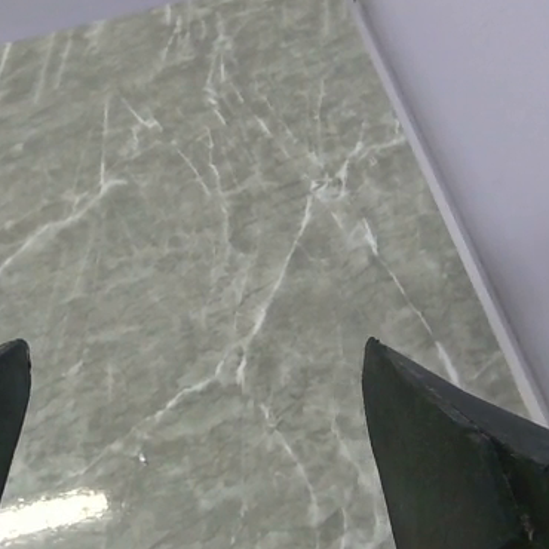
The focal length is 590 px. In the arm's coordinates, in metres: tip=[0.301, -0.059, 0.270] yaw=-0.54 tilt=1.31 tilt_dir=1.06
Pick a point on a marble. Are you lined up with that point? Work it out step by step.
Marble: pixel (174, 195)
Going straight down, the gripper lands at: (253, 479)
Gap right in the picture ≈ -0.059 m
Gap up in the picture ≈ 0.225 m
Picture right, in the arm's axes = (cos(yaw), sin(yaw)) = (cos(-0.54), sin(-0.54)) = (0.858, -0.514)
Picture up, in the arm's axes = (-sin(yaw), cos(yaw)) = (0.514, 0.858)
Move = gap right * picture right + gap up * picture up = -0.059 * (0.858, -0.514) + 0.225 * (0.514, 0.858) = (0.065, 0.223) m
Target = tip + move = (0.301, -0.059) + (0.065, 0.223) = (0.366, 0.164) m
Distance to move = sqrt(0.065^2 + 0.223^2) = 0.232 m
Lined up (within 0.02 m)? 0.232 >= 0.02, so no
